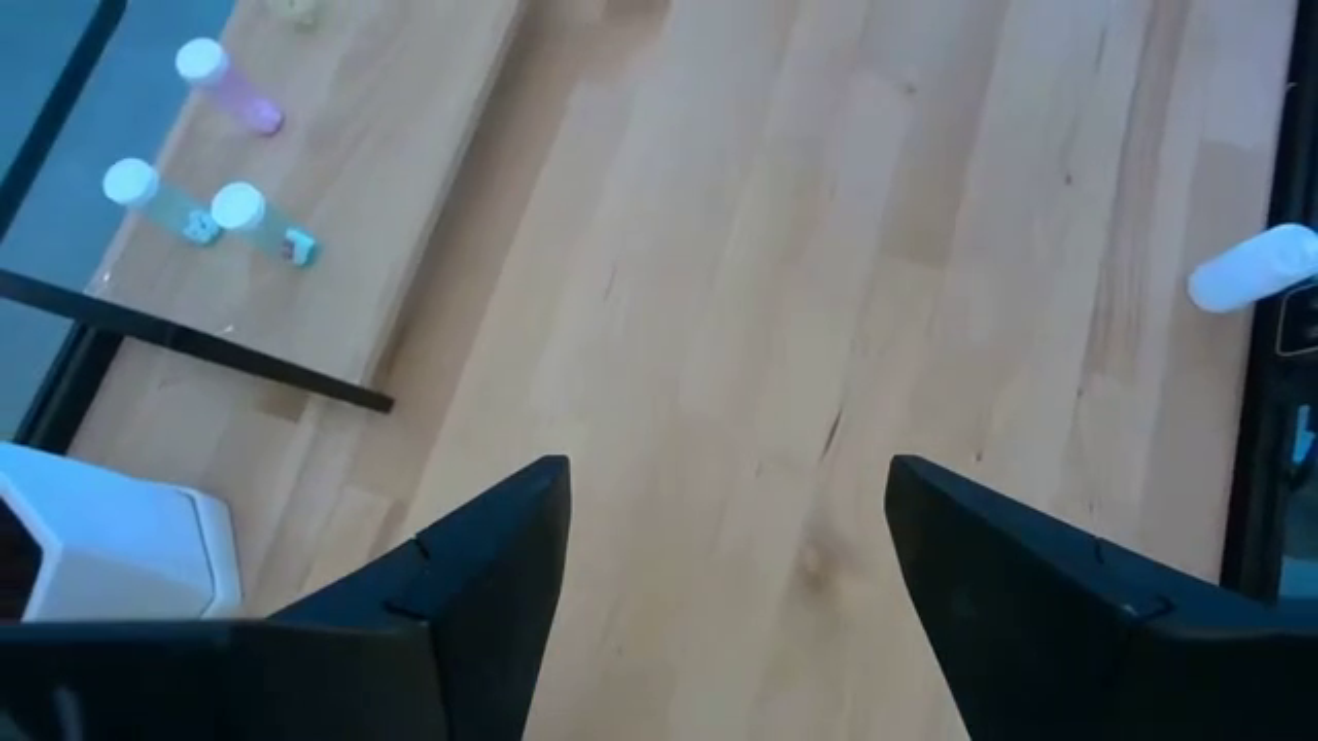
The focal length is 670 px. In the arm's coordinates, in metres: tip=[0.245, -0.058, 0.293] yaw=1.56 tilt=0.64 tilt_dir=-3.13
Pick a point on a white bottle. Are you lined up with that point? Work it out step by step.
White bottle: at (1269, 260)
Where the gripper would land if lowered vertically: (693, 552)
Offset right in the picture ≈ 0.317 m
Offset up in the picture ≈ 0.152 m
Picture right, in the arm's axes = (cos(yaw), sin(yaw)) = (cos(1.56), sin(1.56)) = (0.011, 1.000)
Picture up, in the arm's axes = (-sin(yaw), cos(yaw)) = (-1.000, 0.011)
Move = offset right × picture right + offset up × picture up = 0.317 × (0.011, 1.000) + 0.152 × (-1.000, 0.011) = (-0.149, 0.319) m
Target = tip + move = (0.245, -0.058) + (-0.149, 0.319) = (0.096, 0.261) m
Distance to move = √((-0.149)² + 0.319²) = 0.352 m
Lined up (within 0.02 m)? 0.352 ≥ 0.02, so no
